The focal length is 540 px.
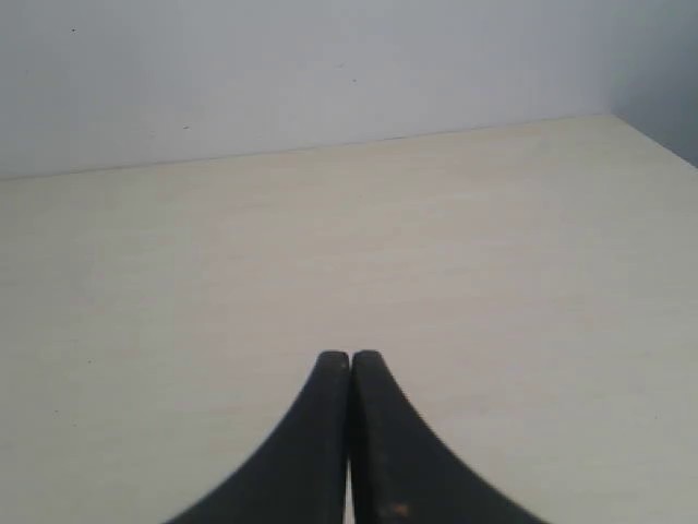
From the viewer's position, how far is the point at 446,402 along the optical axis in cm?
33.1

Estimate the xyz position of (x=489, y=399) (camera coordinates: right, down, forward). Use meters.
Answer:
(0.087, 0.097, 0.331)

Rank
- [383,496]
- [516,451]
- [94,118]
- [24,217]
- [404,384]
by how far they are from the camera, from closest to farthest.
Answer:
[383,496] → [516,451] → [404,384] → [24,217] → [94,118]

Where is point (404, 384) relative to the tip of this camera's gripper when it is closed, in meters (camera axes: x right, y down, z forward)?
(0.037, 0.061, 0.224)

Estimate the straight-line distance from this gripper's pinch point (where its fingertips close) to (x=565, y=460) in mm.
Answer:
228

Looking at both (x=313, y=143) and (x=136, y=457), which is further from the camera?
(x=313, y=143)

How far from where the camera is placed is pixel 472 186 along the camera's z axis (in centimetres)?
56.3

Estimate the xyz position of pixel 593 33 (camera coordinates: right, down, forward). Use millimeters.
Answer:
(286, -240, 630)

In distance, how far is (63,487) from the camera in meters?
0.30

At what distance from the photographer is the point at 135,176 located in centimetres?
64.0

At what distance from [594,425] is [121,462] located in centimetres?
27.2

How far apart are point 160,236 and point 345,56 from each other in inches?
11.42

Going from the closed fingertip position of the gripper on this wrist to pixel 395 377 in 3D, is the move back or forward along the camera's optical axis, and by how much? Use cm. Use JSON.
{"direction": "forward", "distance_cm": 22.9}

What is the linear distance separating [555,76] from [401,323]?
1.404 ft

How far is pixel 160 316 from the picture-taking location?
41.8 centimetres

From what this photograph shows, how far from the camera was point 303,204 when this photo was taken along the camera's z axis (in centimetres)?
55.4

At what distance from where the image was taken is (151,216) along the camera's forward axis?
55.2 cm

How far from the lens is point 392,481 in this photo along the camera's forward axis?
7.0cm

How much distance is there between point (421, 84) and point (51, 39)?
41.2 cm

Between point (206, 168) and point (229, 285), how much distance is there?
0.24 metres

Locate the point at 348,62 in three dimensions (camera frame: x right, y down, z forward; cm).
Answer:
(0.1, -20.5, 62.4)

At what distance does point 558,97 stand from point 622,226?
0.844ft

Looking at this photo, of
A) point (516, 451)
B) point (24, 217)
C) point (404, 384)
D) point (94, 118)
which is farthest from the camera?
point (94, 118)

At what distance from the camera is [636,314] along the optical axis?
0.38 meters

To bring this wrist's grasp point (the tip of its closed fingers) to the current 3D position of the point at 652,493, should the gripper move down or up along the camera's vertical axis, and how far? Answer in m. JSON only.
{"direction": "down", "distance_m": 0.097}

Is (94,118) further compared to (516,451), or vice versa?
(94,118)
